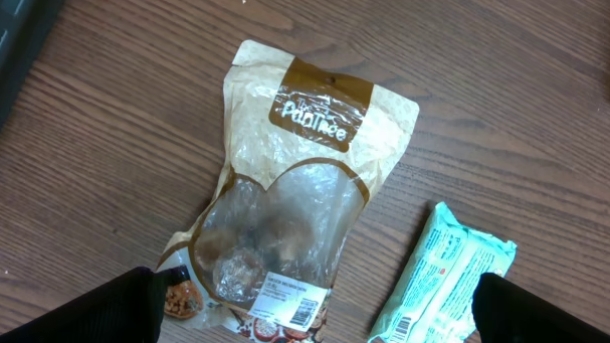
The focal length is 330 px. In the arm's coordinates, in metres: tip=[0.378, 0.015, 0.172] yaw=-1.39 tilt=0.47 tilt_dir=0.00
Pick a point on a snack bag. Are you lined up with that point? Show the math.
Snack bag: at (320, 126)
Going straight down, the gripper lands at: (295, 218)
Gap right in the picture ≈ 0.018 m
Gap up in the picture ≈ 0.070 m
Picture right, in the arm's axes = (cos(yaw), sin(yaw)) = (cos(-1.39), sin(-1.39)) = (0.180, -0.984)
Picture up, in the arm's axes = (-sin(yaw), cos(yaw)) = (0.984, 0.180)
Move = gap right · picture right + gap up · picture up = 0.018 · (0.180, -0.984) + 0.070 · (0.984, 0.180) = (0.072, -0.005) m
Goal = tip + move = (0.378, 0.015) + (0.072, -0.005) = (0.450, 0.010) m
Length of the move = √(0.072² + (-0.005)²) = 0.072 m
Lined up (within 0.02 m)? 0.072 ≥ 0.02, so no
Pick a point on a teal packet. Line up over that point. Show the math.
Teal packet: at (425, 323)
Going straight down, the gripper lands at: (295, 218)
Gap right in the picture ≈ 0.106 m
Gap up in the picture ≈ -0.087 m
Picture right, in the arm's axes = (cos(yaw), sin(yaw)) = (cos(-1.39), sin(-1.39)) = (0.180, -0.984)
Picture up, in the arm's axes = (-sin(yaw), cos(yaw)) = (0.984, 0.180)
Move = gap right · picture right + gap up · picture up = 0.106 · (0.180, -0.984) + (-0.087) · (0.984, 0.180) = (-0.067, -0.120) m
Goal = tip + move = (0.378, 0.015) + (-0.067, -0.120) = (0.311, -0.105) m
Length of the move = √((-0.067)² + (-0.120)²) = 0.137 m
Lined up before the move (within 0.02 m)? 0.137 ≥ 0.02, so no
